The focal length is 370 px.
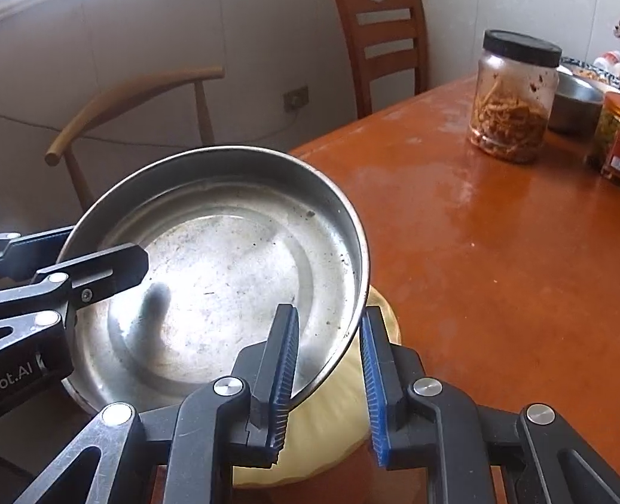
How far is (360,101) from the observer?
1036mm

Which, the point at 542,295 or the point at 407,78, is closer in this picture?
the point at 542,295

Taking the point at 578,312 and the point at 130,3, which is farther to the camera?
the point at 130,3

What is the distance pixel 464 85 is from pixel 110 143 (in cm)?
81.1

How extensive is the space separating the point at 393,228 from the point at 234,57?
91.5 cm

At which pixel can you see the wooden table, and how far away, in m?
(518, 265), 0.253 m

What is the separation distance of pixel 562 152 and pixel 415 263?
30.5cm

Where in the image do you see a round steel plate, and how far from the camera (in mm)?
(231, 265), 162 mm

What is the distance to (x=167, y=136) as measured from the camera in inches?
36.06

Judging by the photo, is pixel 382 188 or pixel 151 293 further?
pixel 382 188

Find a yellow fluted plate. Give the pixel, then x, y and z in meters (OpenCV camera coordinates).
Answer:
[330,433], at (0.008, 0.078, 0.145)

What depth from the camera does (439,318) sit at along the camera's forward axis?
22.5cm

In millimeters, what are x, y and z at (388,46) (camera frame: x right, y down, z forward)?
(258, -685, 1082)

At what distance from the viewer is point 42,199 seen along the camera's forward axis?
74.0 centimetres

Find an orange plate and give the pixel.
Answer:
(320, 498)

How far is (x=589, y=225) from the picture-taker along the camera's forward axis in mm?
279

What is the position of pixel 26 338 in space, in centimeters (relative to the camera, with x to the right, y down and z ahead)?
(-7.3, 2.4, 7.2)

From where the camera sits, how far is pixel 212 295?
15.4 centimetres

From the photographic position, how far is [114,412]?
6.8cm

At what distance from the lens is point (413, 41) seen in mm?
1110

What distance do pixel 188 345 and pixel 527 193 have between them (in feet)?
1.091
